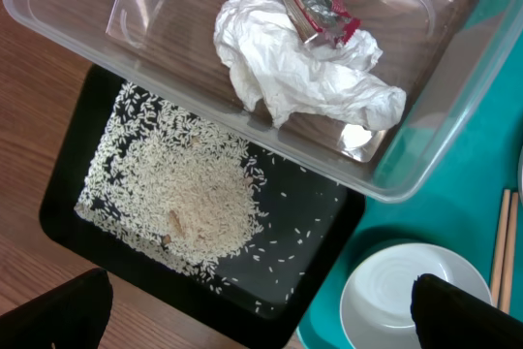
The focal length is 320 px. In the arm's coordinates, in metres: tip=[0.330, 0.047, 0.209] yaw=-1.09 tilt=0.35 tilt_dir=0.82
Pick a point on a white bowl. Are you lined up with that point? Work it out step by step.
White bowl: pixel (375, 301)
Spot straight below the gripper: (290, 183)
Error right in the picture ≈ 0.084 m
Error up in the picture ≈ -0.111 m
Picture right, in the arm's axes = (cos(yaw), sin(yaw)) = (cos(-1.09), sin(-1.09)) = (0.462, -0.887)
Picture up, in the arm's axes = (-sin(yaw), cos(yaw)) = (0.887, 0.462)
Move = error right × picture right + error up × picture up = 0.084 × (0.462, -0.887) + (-0.111) × (0.887, 0.462) = (-0.060, -0.126) m
Goal = tip + move = (0.330, 0.047) + (-0.060, -0.126) = (0.270, -0.079) m
Length of the move = √((-0.060)² + (-0.126)²) = 0.140 m
Lined up (within 0.02 m)? 0.140 ≥ 0.02, so no
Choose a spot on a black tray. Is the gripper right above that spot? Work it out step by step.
Black tray: pixel (325, 202)
Spot straight below the gripper: (290, 183)
Error right in the picture ≈ 0.035 m
Error up in the picture ≈ -0.017 m
Picture right, in the arm's axes = (cos(yaw), sin(yaw)) = (cos(-1.09), sin(-1.09)) = (0.462, -0.887)
Picture up, in the arm's axes = (-sin(yaw), cos(yaw)) = (0.887, 0.462)
Move = error right × picture right + error up × picture up = 0.035 × (0.462, -0.887) + (-0.017) × (0.887, 0.462) = (0.001, -0.039) m
Goal = tip + move = (0.330, 0.047) + (0.001, -0.039) = (0.331, 0.008) m
Length of the move = √(0.001² + (-0.039)²) = 0.039 m
Lined up (within 0.02 m)? 0.039 ≥ 0.02, so no
